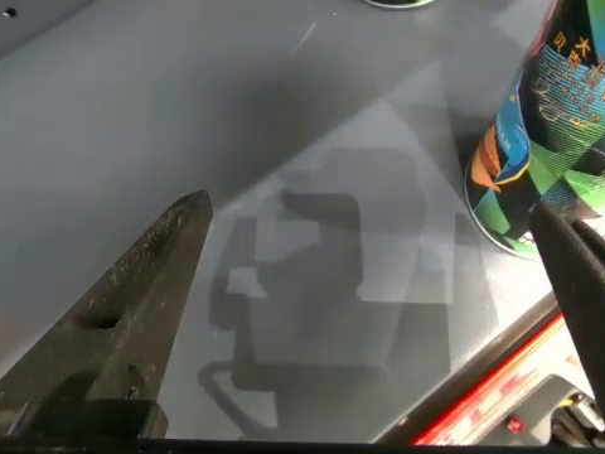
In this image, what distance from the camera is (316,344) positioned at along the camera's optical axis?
16.7 centimetres

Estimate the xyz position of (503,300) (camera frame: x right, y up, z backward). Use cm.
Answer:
(8.3, -3.1, -16.3)

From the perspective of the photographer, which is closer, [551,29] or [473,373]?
[551,29]

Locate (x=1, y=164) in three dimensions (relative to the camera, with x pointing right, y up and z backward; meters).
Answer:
(-0.147, 0.031, -0.214)

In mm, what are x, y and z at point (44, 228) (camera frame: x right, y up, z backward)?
(-119, -1, -200)

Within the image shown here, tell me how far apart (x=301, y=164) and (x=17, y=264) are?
13.7 centimetres

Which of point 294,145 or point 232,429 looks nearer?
point 232,429

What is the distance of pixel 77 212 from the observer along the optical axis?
201mm

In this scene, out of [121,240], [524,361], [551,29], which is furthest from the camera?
[121,240]

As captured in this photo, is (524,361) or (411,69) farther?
(411,69)

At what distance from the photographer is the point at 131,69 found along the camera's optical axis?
22.5cm

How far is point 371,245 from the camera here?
178mm

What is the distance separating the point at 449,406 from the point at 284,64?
0.178 m

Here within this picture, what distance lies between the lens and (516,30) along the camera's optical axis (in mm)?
207

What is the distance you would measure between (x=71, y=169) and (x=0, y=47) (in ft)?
0.289

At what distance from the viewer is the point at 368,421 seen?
154 mm

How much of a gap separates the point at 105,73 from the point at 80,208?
0.251ft

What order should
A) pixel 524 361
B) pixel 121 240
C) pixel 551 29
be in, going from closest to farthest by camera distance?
pixel 551 29 < pixel 524 361 < pixel 121 240

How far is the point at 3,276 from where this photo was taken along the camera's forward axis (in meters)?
0.194

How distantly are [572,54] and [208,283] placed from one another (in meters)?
0.152

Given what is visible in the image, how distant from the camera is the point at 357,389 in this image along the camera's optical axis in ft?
0.522

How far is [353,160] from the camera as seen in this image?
192 millimetres

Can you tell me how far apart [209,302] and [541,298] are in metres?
0.139
